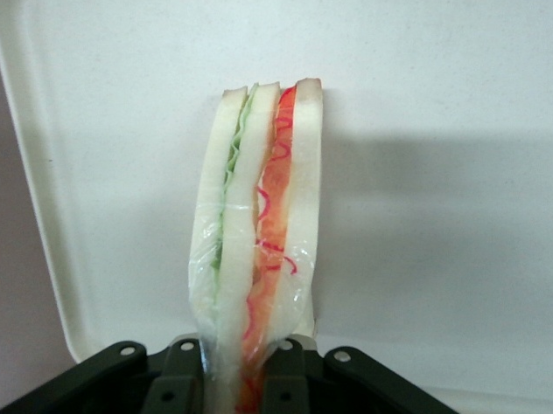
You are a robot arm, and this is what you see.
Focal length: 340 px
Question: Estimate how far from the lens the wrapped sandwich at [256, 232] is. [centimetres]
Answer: 11.7cm

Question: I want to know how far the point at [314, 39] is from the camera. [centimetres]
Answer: 16.3cm

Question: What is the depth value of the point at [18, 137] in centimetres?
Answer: 20.4cm

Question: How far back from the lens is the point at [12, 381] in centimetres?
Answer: 27.7cm

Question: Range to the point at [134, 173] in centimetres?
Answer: 20.0cm

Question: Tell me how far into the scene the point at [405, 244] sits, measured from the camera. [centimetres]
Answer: 18.6cm

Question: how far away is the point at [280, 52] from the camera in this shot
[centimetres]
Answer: 16.7cm

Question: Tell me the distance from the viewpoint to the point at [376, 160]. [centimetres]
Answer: 17.4cm

